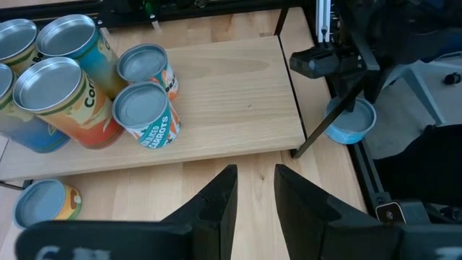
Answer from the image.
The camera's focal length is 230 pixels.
If objects were handed over in order from the top of the image to the bottom, which of the blue-grey can seen at x=24, y=128 or the grey-topped can seen at x=143, y=65 would be handed over first?
the grey-topped can
If I tell you to grab whichever is farther left in the image, which do you take, the blue-grey can seen at x=24, y=128 or the grey-topped can seen at x=143, y=65?
the blue-grey can
If you walked around to the far side and faced the camera, would the orange can seen at x=56, y=92 be on your left or right relative to the grey-topped can seen at x=143, y=65?
right
Shifting the gripper to the camera's right: is that moving closer to the orange can seen at x=56, y=92?
no
From the wrist camera's view, on which side of the gripper, left or right, could another object sit while sharing the blue-grey can seen at x=24, y=128's side?
left
